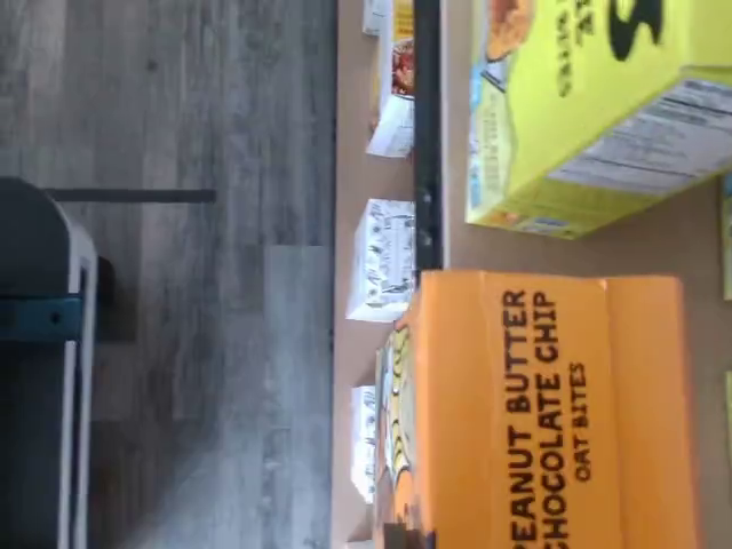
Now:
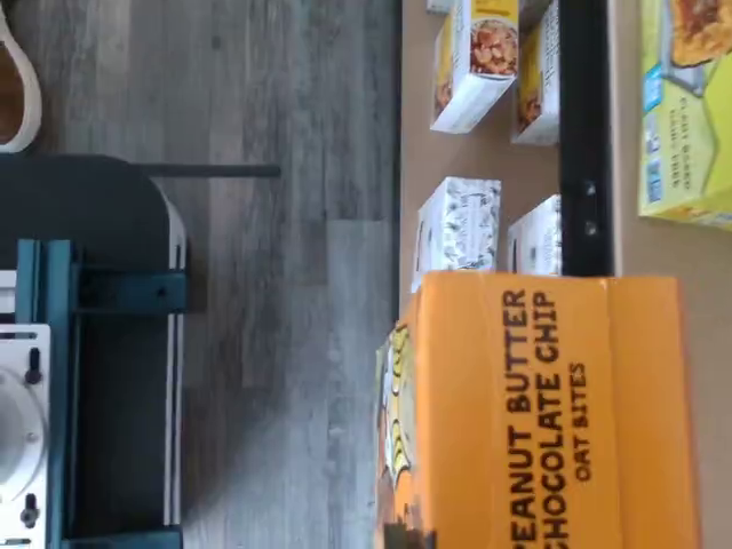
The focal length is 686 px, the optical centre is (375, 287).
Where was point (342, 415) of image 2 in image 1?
[278, 448]
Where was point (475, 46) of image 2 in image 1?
[397, 67]
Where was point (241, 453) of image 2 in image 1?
[170, 489]
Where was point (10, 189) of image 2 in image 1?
out of view
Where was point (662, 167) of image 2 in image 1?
[480, 171]
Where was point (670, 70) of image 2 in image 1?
[486, 66]
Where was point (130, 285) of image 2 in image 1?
[22, 311]
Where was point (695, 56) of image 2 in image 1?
[501, 49]
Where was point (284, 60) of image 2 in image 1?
[220, 84]
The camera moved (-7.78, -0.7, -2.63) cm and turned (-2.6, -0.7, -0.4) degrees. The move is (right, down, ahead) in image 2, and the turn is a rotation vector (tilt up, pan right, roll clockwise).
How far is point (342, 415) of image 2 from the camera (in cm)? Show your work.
In image 1: (278, 448)
Lens distortion: small
Corrected for the turn = (278, 448) rotated by (2.6, 0.7, 0.4) degrees = (286, 415)
Shift in x = 286 - 342 = -56 px
Pixels from centre = 286 - 375 = -89 px
Depth = (focal length · move right - pixels from centre · move ahead) / shift = (686 · (-7.78) - (-89) · (-2.63)) / (-56) = (-5337.08 - 234.07) / (-56) = -5571.15 / (-56) = 99.5 cm
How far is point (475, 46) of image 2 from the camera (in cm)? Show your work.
In image 1: (397, 67)
Lens distortion: small
Corrected for the turn = (397, 67) rotated by (2.6, 0.7, 0.4) degrees = (407, 32)
Shift in x = 407 - 475 = -68 px
Pixels from centre = 407 - 375 = 32 px
Depth = (focal length · move right - pixels from centre · move ahead) / shift = (686 · (-7.78) - 32 · (-2.63)) / (-68) = (-5337.08 - (-84.16)) / (-68) = -5252.92 / (-68) = 77.2 cm
